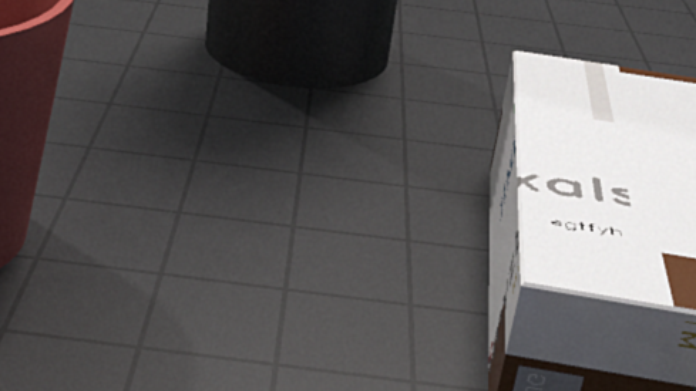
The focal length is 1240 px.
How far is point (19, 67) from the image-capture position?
305 millimetres

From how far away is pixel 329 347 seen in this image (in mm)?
331

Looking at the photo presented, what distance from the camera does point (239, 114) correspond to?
17.72 inches

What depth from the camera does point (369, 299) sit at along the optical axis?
354 mm

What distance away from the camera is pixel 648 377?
295 millimetres

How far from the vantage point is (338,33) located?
47.0 cm

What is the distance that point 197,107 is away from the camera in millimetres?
451

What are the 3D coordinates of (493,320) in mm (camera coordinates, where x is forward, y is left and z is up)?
(339, -39, -34)

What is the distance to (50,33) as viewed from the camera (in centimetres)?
31.0

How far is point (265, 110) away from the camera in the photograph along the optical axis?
1.496 ft
